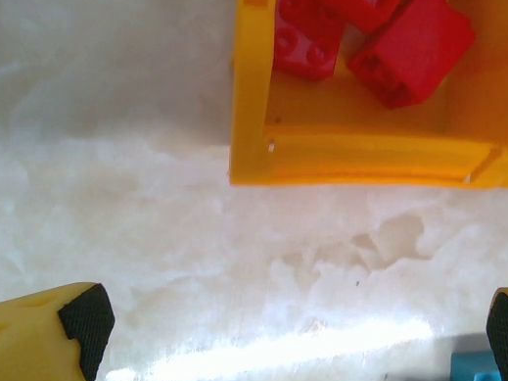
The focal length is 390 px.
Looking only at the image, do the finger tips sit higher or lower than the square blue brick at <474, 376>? higher
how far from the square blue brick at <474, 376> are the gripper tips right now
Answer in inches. 6.2 inches
